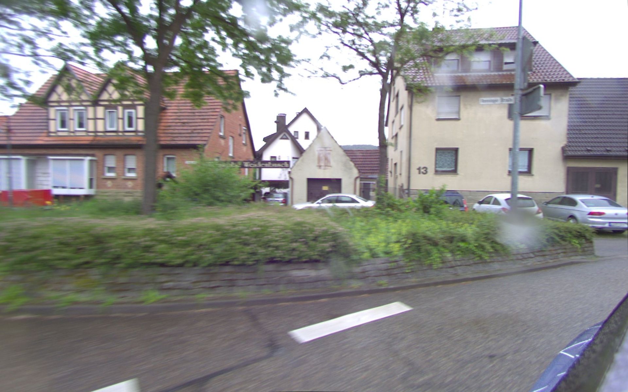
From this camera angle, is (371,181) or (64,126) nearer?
(64,126)

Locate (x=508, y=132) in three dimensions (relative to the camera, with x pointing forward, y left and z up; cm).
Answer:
(1724, -1056, 305)

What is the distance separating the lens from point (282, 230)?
4669mm

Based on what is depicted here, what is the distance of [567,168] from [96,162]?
89.9ft

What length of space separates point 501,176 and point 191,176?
1579 cm

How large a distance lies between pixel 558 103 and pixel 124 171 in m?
25.2

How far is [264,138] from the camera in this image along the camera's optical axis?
4121 centimetres

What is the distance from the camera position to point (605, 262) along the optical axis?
654cm

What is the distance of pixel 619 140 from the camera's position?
16689mm

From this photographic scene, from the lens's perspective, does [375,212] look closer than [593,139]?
Yes

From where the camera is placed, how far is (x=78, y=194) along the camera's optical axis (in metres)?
20.4

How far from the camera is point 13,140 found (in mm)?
21550

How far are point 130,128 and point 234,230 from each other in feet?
65.3

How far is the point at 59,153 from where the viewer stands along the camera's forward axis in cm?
2123

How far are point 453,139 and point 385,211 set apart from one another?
11.7 meters

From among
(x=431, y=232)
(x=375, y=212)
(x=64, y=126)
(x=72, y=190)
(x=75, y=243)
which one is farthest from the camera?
(x=64, y=126)

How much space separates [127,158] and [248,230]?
1972 centimetres

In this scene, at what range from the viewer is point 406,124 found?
1844 centimetres

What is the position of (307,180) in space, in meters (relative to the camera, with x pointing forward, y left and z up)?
(19.24, 0.11, 0.68)

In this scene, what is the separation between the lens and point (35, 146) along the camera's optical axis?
21076 millimetres

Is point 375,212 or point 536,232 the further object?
point 375,212

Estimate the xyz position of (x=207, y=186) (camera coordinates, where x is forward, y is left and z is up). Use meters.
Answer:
(10.11, 3.20, 0.19)

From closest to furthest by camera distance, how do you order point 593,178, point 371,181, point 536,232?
point 536,232 → point 593,178 → point 371,181
